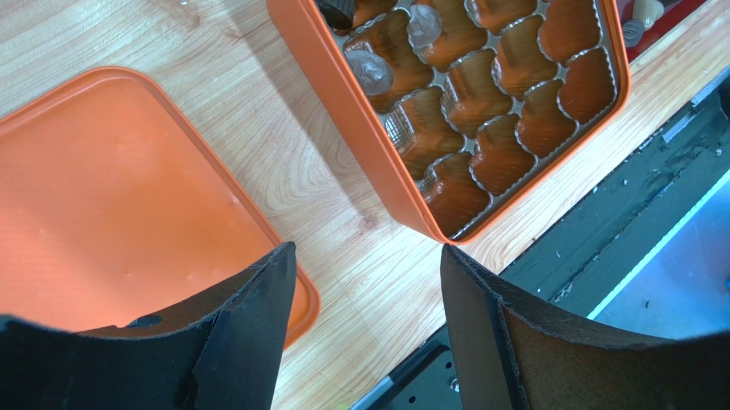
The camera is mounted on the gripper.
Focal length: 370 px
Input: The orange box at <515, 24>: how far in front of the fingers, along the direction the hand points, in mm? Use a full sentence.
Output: Ignoring sideways offset, the orange box at <515, 24> is ahead of the fingertips along the gripper's axis by 152 millimetres.
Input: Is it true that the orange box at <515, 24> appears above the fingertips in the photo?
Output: Yes.
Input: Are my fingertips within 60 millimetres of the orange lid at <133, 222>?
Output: no
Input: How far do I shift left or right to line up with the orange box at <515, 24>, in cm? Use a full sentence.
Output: To be in line with the orange box at <515, 24>, the fingertips should slide 8.9 centimetres to the right.
